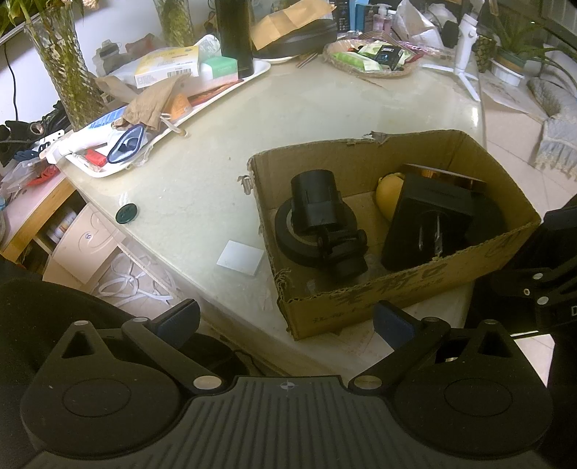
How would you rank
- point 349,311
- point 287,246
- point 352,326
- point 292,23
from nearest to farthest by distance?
point 349,311, point 352,326, point 287,246, point 292,23

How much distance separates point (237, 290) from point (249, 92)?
38.8cm

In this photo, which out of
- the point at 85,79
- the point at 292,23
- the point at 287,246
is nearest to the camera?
the point at 287,246

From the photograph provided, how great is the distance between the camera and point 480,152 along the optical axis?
219 millimetres

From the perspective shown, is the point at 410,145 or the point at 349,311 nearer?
the point at 349,311

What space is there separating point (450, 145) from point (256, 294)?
25.6 cm

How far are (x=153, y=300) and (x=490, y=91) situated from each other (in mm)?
1641

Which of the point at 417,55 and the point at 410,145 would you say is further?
the point at 417,55

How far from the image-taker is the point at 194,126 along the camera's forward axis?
0.395 meters

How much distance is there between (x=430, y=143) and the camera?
0.806 feet

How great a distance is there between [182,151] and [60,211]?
0.520m

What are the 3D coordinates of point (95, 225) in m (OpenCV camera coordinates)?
(-0.545, -0.028, 0.629)

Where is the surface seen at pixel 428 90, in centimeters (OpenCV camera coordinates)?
(30.1, -31.2, 46.8)

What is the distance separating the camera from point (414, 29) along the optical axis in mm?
569

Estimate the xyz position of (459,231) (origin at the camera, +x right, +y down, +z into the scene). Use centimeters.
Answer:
(12.0, -0.3, 16.3)

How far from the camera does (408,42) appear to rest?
0.585 m

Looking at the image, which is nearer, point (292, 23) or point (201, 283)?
point (201, 283)

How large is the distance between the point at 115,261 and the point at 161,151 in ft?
1.898

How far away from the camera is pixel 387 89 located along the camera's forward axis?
0.455 m

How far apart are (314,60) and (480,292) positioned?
1.959 feet

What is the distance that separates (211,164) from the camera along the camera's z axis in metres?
0.333

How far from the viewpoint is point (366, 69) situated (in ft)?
1.548

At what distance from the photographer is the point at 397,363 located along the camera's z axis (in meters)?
0.066
